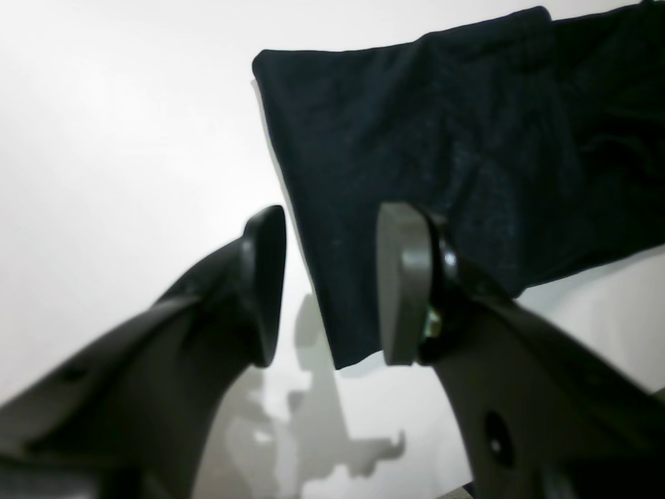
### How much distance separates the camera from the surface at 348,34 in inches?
Approximately 10.6 inches.

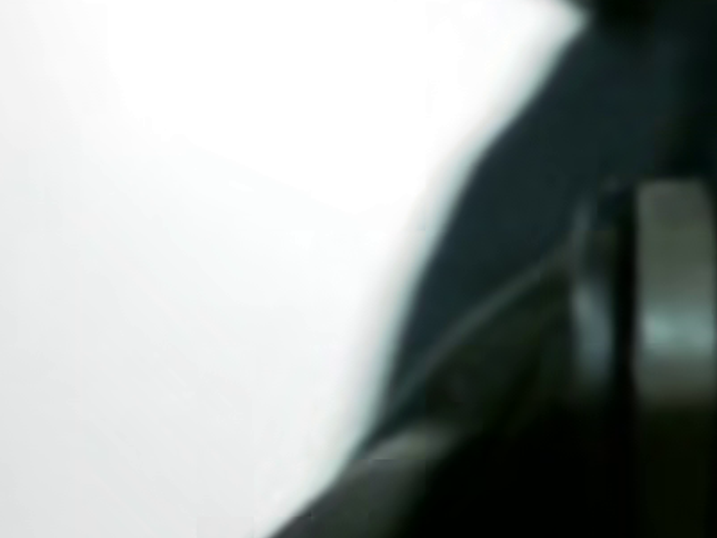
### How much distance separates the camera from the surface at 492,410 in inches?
Approximately 3.3 inches.

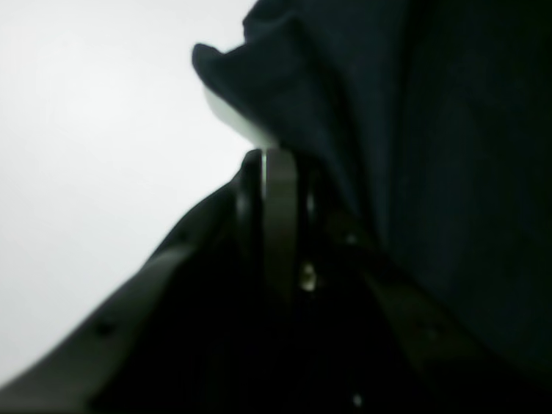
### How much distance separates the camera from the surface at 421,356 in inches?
Approximately 2.3 inches.

